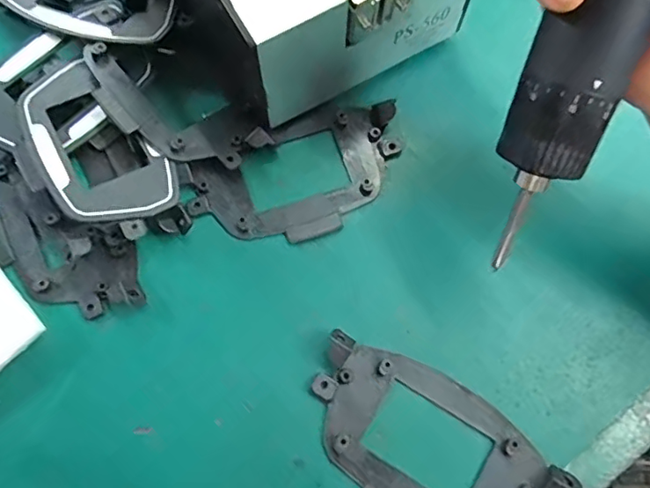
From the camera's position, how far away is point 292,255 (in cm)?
28.3

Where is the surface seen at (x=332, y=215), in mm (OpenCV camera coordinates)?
(4, -15, 288)

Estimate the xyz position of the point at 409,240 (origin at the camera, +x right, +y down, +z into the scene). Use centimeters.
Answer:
(4.4, -0.2, 28.8)

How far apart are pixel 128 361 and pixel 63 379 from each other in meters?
0.032

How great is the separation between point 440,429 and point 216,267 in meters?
0.135

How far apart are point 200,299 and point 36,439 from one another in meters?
0.099

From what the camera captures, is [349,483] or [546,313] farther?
[546,313]

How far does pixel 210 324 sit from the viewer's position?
0.897ft

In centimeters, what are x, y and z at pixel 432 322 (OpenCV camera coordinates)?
(5.4, 3.9, 27.6)

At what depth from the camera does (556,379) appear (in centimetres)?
26.8

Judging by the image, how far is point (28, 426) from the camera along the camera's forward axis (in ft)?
0.857

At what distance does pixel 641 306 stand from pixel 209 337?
218 mm

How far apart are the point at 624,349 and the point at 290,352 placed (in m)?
0.164

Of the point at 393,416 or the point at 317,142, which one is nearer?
the point at 393,416

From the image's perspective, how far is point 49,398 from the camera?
0.264 m

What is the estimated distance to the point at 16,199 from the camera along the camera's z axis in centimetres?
28.5

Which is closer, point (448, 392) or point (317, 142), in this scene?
point (448, 392)

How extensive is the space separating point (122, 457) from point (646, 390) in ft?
0.823

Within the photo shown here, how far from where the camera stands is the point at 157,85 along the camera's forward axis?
12.12 inches

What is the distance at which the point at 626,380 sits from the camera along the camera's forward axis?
0.268m

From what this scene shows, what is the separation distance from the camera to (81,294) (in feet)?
0.905
